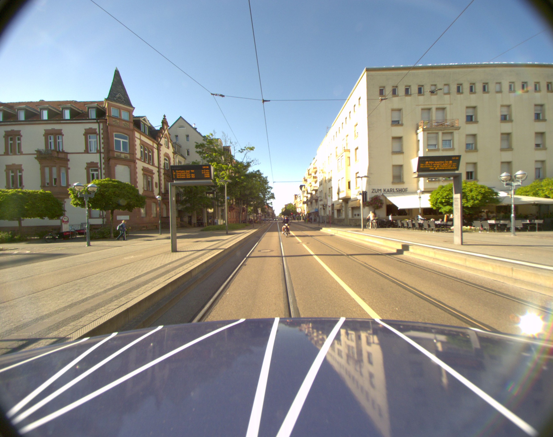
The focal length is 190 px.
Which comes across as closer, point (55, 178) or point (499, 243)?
point (499, 243)

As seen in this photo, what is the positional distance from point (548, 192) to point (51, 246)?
38.5 metres

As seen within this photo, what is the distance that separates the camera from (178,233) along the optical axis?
71.4 feet

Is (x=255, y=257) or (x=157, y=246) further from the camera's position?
(x=157, y=246)

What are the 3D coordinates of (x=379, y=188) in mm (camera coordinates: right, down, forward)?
(11867, -3750, 22696)

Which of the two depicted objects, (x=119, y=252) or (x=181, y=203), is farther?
(x=181, y=203)

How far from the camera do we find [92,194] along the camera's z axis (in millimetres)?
14736

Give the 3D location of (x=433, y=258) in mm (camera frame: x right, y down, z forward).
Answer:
(4934, 1195, 6140)

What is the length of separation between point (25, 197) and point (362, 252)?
86.2 feet

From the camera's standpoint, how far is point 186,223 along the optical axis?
112 ft

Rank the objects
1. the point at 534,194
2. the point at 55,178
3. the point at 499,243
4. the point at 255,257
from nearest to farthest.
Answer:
the point at 255,257
the point at 499,243
the point at 534,194
the point at 55,178

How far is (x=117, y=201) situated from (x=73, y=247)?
4.56m

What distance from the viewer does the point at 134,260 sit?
7.29 meters

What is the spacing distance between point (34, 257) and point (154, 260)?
746 cm

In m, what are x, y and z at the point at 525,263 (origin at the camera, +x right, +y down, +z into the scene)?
(6.59, 1.13, 5.15)

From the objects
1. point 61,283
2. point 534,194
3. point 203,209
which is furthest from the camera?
point 203,209

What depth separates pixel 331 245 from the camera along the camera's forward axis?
11069mm

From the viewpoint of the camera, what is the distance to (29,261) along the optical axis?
8.44 metres

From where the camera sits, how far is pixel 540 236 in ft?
38.5

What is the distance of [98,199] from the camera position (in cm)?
1521

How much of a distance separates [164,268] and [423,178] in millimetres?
9630

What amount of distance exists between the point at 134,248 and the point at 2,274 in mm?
4716

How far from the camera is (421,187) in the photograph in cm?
2232
